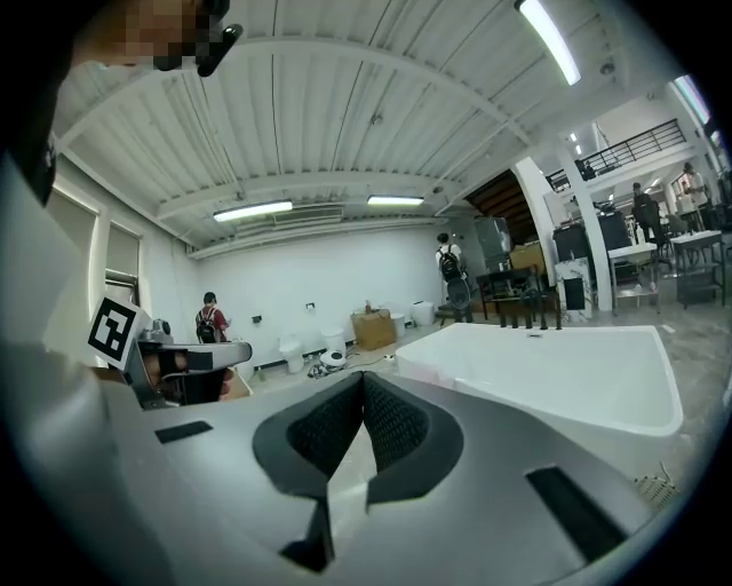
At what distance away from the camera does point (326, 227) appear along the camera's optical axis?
3.29 m

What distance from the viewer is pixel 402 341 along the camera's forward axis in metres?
3.14

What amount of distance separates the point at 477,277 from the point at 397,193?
232.5cm

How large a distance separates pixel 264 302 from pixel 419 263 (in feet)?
12.60

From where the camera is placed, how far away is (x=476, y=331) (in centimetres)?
123.8

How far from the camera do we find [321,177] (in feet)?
7.14

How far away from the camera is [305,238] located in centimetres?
359.3

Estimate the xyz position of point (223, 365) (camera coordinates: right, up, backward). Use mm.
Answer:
(-167, -91, -157)

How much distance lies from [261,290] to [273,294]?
0.925 ft

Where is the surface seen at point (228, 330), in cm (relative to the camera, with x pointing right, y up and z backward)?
(-281.4, -85.9, -289.2)

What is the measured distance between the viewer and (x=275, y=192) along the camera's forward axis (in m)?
2.33

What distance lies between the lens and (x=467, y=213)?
4.39 metres

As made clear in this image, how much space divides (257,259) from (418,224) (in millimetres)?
4121

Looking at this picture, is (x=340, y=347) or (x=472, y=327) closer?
(x=472, y=327)

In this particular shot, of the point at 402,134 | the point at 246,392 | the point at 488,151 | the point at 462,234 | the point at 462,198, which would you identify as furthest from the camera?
the point at 462,234

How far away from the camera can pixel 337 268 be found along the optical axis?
12.427 feet

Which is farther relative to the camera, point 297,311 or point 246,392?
point 297,311
